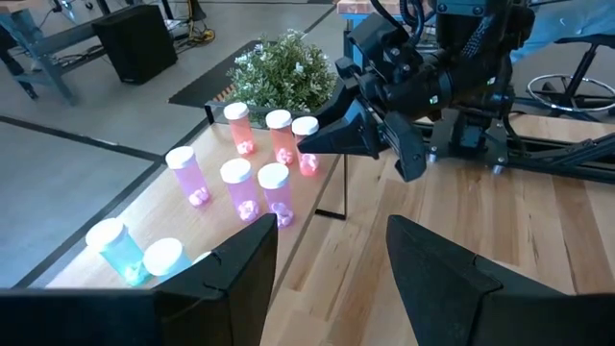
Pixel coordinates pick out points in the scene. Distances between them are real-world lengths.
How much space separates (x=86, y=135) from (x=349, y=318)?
2.673 metres

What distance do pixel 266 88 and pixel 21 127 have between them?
10.077ft

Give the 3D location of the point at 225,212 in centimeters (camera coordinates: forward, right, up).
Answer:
(32.1, -8.7, -3.8)

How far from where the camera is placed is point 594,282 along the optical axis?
0.379 m

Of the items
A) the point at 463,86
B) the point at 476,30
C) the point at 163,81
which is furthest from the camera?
the point at 163,81

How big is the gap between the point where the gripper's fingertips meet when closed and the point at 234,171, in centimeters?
18.4

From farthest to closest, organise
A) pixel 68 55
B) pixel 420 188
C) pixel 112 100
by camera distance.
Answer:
pixel 68 55
pixel 112 100
pixel 420 188

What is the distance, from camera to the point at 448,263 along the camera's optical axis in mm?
69

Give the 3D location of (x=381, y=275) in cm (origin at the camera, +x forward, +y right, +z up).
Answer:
(41.3, 9.7, -13.3)

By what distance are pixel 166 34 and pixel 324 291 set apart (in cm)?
346.8

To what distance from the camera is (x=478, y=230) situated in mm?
450

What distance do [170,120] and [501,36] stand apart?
97.73 inches

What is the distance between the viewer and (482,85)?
0.960ft

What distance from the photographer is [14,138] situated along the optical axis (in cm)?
238.3

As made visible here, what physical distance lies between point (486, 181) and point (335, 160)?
308mm

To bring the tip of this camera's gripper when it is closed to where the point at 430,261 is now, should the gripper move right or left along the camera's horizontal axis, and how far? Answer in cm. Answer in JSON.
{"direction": "right", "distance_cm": 1.9}

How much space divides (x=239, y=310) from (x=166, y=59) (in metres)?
3.645

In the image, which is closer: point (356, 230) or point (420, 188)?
point (356, 230)

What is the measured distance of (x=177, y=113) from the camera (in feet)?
8.085

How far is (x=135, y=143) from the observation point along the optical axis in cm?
219.2

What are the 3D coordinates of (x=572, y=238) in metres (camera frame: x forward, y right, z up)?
(0.425, 0.363, -0.087)

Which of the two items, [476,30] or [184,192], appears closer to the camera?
[476,30]

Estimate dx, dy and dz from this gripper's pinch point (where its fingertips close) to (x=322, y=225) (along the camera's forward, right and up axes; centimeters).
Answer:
(37.6, 1.0, -5.8)

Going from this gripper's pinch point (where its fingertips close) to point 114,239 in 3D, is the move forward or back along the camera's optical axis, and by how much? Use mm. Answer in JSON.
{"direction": "forward", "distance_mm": 124}

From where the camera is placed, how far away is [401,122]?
284 mm

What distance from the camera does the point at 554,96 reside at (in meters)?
1.952

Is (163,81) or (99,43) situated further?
(99,43)
